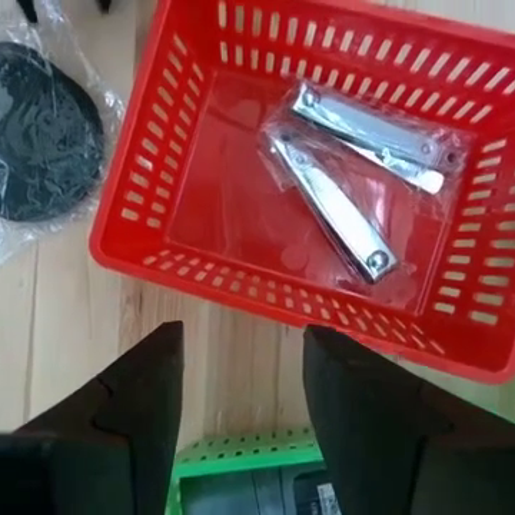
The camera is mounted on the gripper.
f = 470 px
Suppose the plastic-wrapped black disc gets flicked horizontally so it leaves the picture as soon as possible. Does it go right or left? left
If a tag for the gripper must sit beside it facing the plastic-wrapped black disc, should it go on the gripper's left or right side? left
